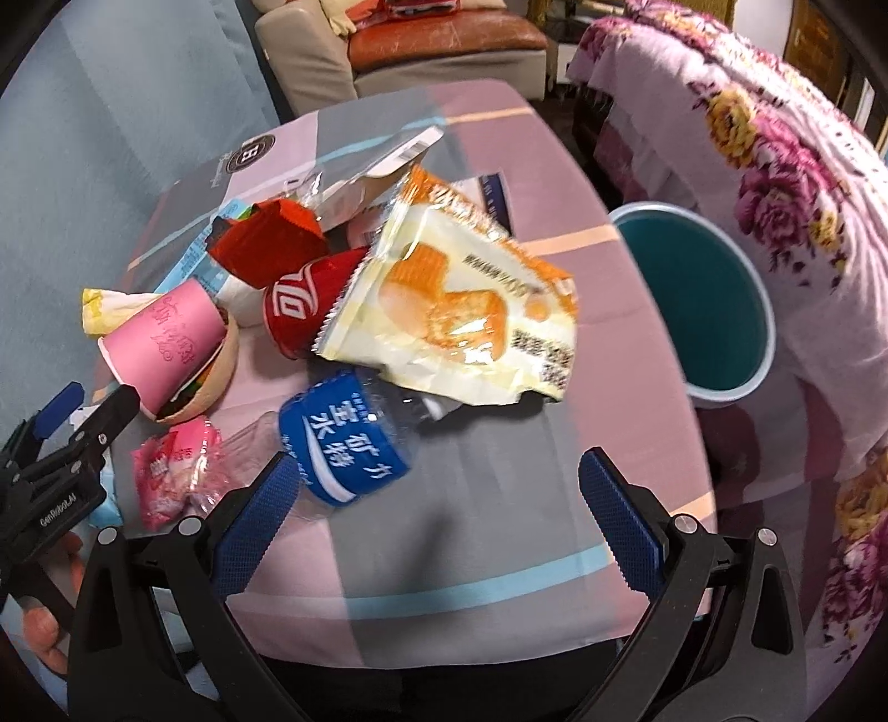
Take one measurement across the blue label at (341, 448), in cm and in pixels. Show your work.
Physical size ≈ 5.5 cm
Endpoints: (308, 389), (367, 493)
Size in pixels = √((367 - 308)² + (493 - 389)²) = 120 px
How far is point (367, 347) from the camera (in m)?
0.144
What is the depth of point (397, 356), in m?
0.149
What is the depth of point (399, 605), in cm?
15.9
